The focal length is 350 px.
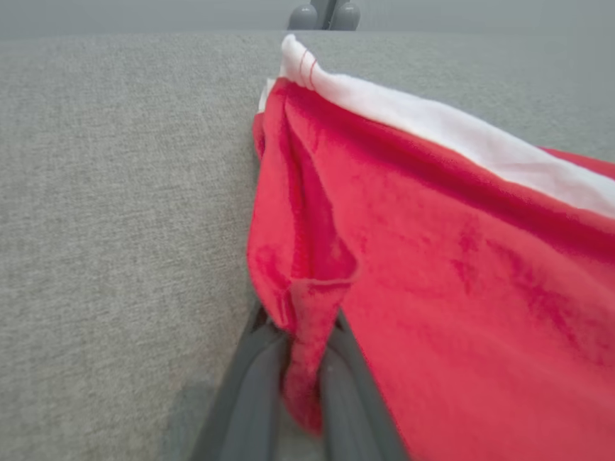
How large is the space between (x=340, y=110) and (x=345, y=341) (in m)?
0.105

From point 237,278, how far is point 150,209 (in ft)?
0.138

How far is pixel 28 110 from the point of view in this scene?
14.6 cm

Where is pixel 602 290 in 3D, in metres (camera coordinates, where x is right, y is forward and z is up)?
(0.110, 0.127, -0.022)

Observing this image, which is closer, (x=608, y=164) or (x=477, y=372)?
(x=477, y=372)

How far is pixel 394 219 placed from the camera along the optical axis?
0.133 m

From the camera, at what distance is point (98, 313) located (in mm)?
104

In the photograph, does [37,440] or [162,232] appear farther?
[162,232]

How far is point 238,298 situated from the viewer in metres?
0.115

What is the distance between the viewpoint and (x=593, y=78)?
287 mm

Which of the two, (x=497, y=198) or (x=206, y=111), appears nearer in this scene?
(x=497, y=198)

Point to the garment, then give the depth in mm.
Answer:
(489,266), 127 mm

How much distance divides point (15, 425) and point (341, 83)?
0.156 m

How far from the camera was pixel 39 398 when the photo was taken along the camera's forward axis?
0.089 meters

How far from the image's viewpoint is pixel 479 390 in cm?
10.0

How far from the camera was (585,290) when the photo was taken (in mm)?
124

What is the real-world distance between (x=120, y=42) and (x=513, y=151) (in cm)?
20.1

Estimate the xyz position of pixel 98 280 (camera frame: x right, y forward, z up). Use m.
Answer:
(-0.067, 0.109, -0.016)
